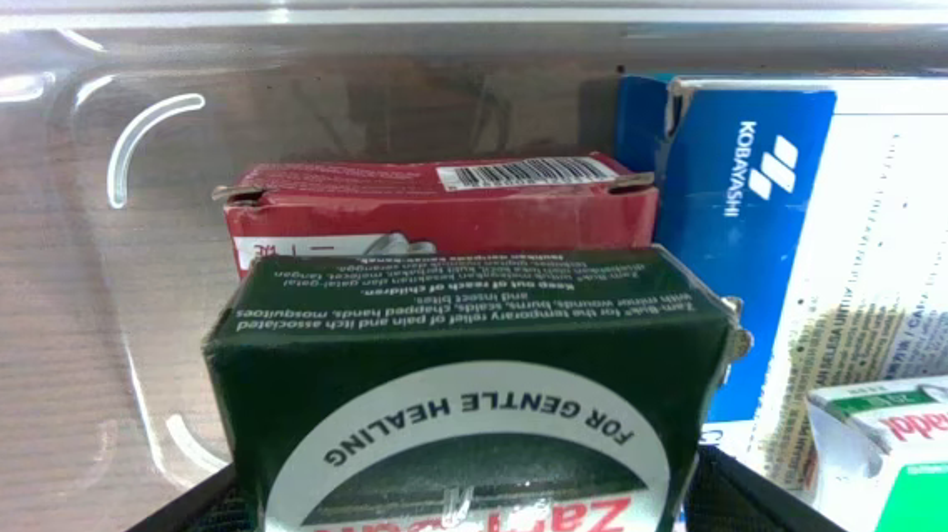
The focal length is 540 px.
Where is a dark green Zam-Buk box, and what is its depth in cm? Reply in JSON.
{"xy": [464, 394], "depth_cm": 6.5}
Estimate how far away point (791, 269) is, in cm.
10.4
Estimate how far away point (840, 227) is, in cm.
10.1
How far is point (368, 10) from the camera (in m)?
0.11
